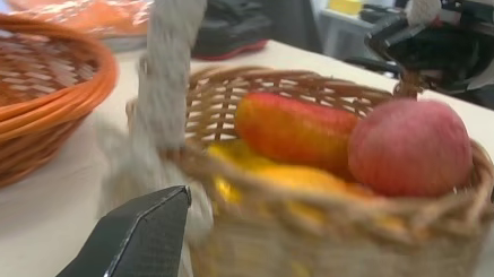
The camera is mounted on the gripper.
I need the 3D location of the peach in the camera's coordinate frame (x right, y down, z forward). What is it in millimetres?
(59, -9, 221)
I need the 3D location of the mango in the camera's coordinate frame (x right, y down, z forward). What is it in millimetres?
(1, -23, 277)
